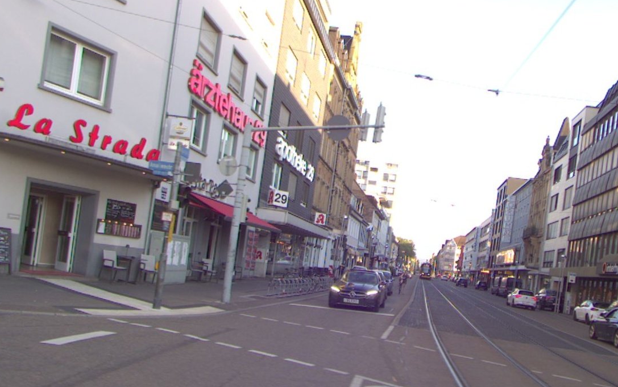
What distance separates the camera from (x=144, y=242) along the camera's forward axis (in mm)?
18619

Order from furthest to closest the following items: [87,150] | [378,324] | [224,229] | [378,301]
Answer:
1. [224,229]
2. [378,301]
3. [87,150]
4. [378,324]

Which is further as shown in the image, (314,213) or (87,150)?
(314,213)

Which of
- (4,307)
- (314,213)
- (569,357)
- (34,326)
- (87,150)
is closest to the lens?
(34,326)

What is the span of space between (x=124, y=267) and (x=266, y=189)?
1391 centimetres

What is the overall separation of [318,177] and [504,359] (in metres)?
35.1

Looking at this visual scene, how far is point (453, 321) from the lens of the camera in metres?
17.9

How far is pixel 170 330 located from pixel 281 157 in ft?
77.8

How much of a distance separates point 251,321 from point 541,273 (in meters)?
58.8

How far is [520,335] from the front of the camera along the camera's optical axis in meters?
16.0

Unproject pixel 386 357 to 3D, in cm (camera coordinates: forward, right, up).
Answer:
(892, 126, -259)

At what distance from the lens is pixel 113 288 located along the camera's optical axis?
15040 millimetres

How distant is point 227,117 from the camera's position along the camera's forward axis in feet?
80.7

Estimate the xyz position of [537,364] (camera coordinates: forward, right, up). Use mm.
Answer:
(10388, 4515, -3227)

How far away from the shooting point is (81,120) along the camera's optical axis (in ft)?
49.9

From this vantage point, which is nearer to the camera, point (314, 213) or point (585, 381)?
point (585, 381)

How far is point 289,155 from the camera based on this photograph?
113ft

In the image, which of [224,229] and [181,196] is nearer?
[181,196]

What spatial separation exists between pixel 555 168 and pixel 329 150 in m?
32.2

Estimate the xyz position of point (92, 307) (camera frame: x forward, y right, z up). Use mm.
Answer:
(11319, -4170, -2164)

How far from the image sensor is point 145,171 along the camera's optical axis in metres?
17.2

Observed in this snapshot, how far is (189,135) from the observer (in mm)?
19161

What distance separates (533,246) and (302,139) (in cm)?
4578
